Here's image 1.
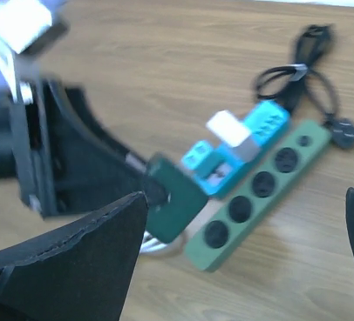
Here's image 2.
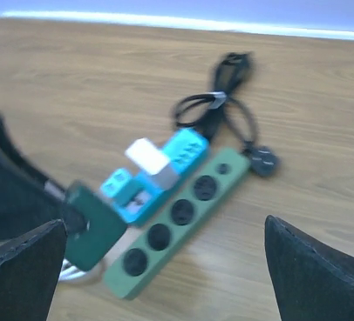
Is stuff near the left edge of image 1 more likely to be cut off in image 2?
Yes.
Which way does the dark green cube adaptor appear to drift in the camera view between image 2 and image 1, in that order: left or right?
Right.
